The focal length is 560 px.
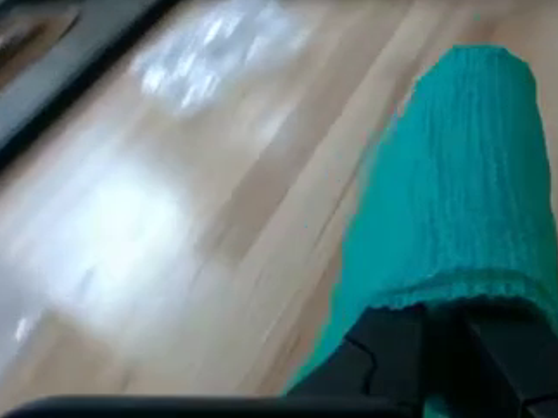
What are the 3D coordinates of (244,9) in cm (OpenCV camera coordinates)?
(-3.5, -20.8, 59.1)

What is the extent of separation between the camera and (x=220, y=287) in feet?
1.160

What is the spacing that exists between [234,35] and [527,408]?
55.2cm

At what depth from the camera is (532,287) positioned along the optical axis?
0.083m

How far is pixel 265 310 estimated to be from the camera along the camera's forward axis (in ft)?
1.072

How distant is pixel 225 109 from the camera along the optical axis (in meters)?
0.487

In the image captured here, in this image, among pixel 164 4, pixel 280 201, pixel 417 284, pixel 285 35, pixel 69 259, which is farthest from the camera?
pixel 164 4

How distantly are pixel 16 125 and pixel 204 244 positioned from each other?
11.88 inches

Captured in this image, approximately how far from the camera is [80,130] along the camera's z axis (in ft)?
1.849

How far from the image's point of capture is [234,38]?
0.562 m

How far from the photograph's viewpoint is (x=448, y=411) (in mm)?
90

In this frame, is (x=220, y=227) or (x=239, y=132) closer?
(x=220, y=227)

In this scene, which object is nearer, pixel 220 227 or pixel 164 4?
pixel 220 227

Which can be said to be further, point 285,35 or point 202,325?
point 285,35

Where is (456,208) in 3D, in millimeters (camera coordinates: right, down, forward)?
(31, 0, 95)

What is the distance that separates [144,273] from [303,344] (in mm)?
140

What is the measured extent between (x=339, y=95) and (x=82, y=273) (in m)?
0.226

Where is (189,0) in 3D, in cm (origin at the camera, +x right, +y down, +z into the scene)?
(-10.2, -24.3, 67.2)

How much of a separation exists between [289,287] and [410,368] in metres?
0.266

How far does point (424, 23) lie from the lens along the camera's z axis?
45.3 centimetres

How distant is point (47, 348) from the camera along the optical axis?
383 millimetres

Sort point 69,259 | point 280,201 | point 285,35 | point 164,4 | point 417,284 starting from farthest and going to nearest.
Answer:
point 164,4 → point 285,35 → point 69,259 → point 280,201 → point 417,284

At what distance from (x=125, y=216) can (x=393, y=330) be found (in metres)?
0.389
